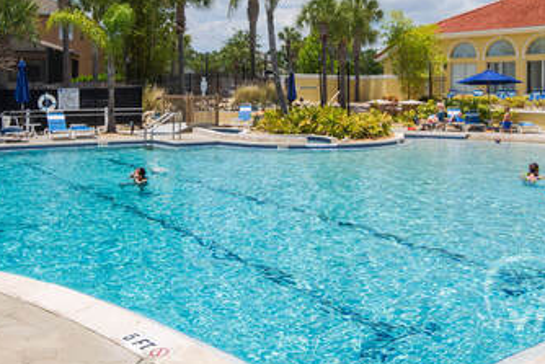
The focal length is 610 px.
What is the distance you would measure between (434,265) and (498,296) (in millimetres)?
1105

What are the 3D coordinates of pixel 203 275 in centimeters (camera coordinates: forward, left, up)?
(725, 79, -103)

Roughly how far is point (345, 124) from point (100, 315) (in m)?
15.7

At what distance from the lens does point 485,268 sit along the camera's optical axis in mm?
7368

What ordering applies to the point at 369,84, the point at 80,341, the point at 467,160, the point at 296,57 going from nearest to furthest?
1. the point at 80,341
2. the point at 467,160
3. the point at 369,84
4. the point at 296,57

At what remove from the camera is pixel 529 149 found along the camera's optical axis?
59.4 ft

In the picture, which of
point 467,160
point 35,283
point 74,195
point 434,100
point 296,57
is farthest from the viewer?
point 296,57

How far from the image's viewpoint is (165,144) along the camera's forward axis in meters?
18.1

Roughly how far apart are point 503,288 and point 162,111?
19093mm

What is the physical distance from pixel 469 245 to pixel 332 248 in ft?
6.06

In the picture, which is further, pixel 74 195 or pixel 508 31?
pixel 508 31

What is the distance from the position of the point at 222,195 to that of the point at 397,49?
26475mm

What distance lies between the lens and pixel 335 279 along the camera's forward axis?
702 cm

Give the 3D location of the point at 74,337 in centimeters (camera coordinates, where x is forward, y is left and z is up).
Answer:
(408, 126, -96)

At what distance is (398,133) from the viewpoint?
836 inches

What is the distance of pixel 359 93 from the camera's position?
40.2m

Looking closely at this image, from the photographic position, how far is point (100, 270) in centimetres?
737

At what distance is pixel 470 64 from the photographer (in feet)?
109

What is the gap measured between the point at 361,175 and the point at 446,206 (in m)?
3.33

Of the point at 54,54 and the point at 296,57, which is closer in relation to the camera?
the point at 54,54

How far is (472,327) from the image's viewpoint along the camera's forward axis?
19.0 ft

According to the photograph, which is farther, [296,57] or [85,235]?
[296,57]

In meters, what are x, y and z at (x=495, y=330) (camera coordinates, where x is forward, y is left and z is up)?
(5.69, -2.00, -1.29)
